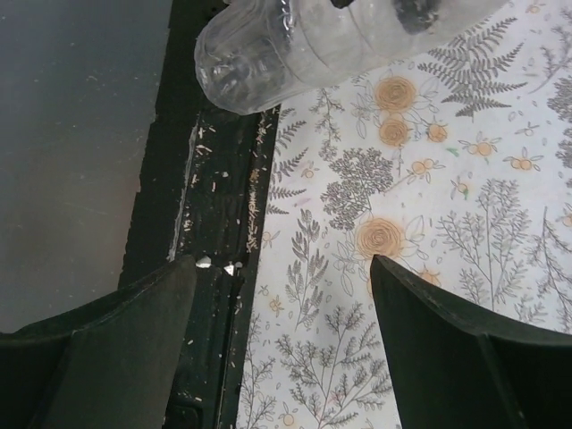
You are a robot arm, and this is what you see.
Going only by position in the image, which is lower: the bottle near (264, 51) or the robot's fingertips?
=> The robot's fingertips.
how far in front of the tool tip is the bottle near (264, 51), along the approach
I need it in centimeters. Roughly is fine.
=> 9 cm.
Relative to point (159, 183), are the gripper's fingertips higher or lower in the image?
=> Lower.
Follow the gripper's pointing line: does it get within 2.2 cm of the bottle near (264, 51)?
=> No.
